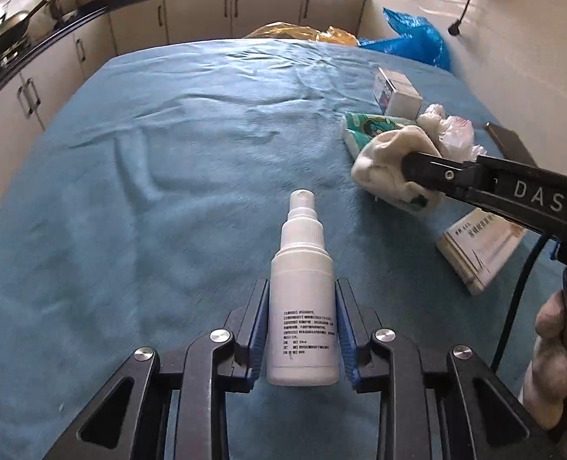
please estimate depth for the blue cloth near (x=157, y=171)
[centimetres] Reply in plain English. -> Relative to the camera, the blue cloth near (x=157, y=171) sits at a depth of 18.2 centimetres.
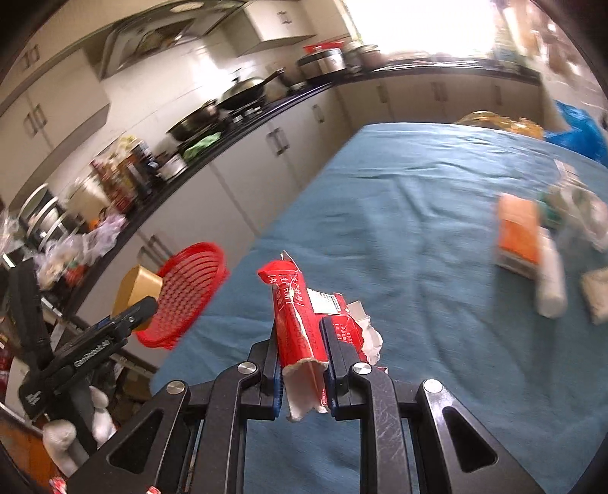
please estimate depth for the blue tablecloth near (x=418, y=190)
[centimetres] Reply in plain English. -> Relative to the camera, the blue tablecloth near (x=418, y=190) sits at a depth of 27.8 centimetres.
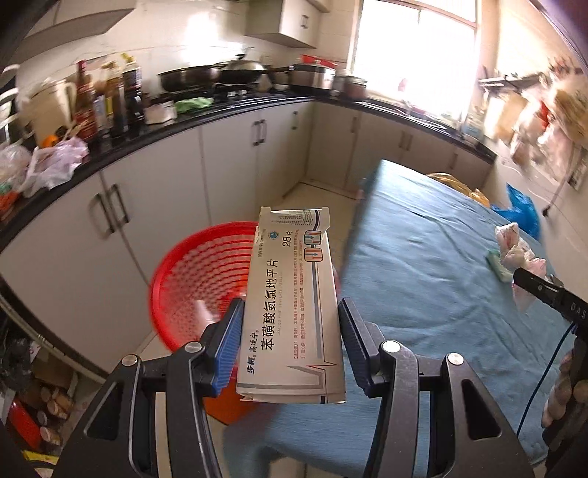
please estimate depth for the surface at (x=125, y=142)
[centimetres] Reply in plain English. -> Relative to the camera, the surface at (x=125, y=142) sits at a depth of 43.0 centimetres.
